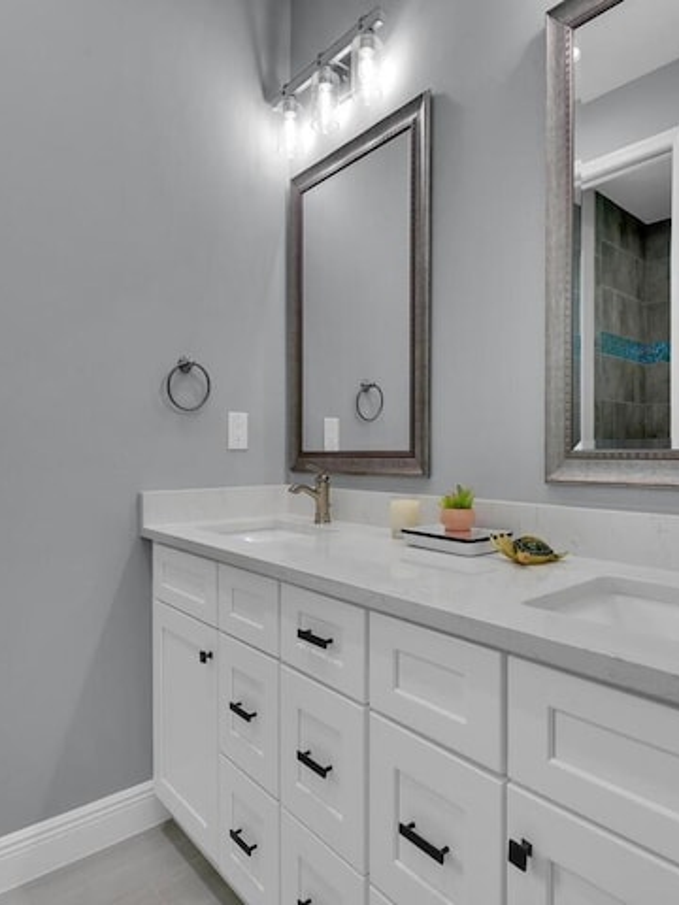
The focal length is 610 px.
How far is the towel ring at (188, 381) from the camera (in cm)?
187.4
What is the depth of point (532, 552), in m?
1.24
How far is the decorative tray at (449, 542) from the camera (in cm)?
137.8
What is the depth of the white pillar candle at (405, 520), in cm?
160.8
